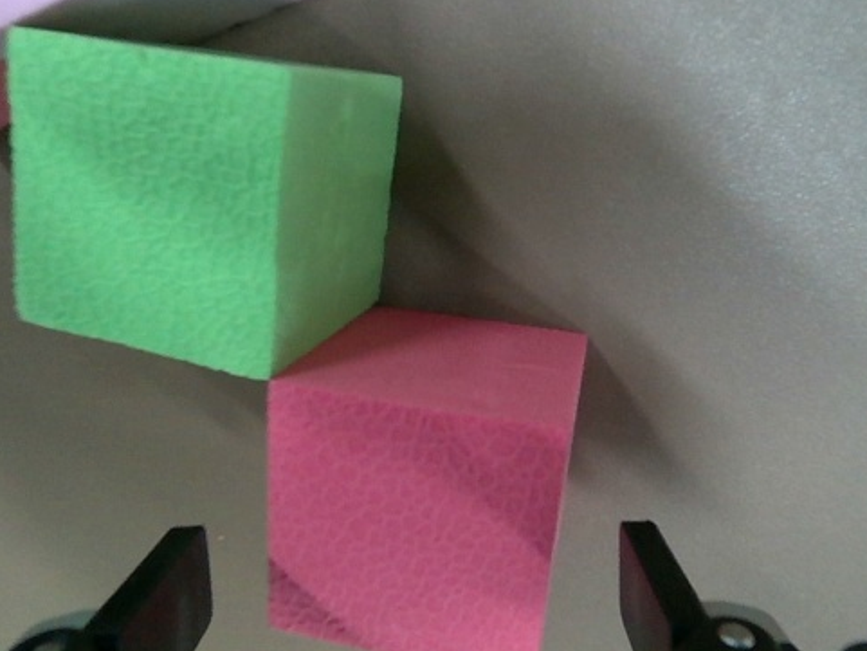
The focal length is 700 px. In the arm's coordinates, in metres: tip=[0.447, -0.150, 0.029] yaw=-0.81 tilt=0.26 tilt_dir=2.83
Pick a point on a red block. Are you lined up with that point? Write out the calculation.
Red block: at (422, 495)
Going straight down, the gripper lands at: (416, 534)
Offset right in the picture: about 0.009 m
Offset up in the picture: about 0.026 m
Picture right, in the arm's axes = (cos(yaw), sin(yaw)) = (cos(-0.81), sin(-0.81)) = (0.689, -0.724)
Picture up, in the arm's axes = (-sin(yaw), cos(yaw)) = (0.724, 0.689)
Move = offset right * picture right + offset up * picture up = 0.009 * (0.689, -0.724) + 0.026 * (0.724, 0.689) = (0.025, 0.011) m
New position = tip + move = (0.447, -0.150) + (0.025, 0.011) = (0.472, -0.139) m
Length of the move = sqrt(0.025^2 + 0.011^2) = 0.027 m
Lined up (within 0.02 m)? 0.027 >= 0.02, so no
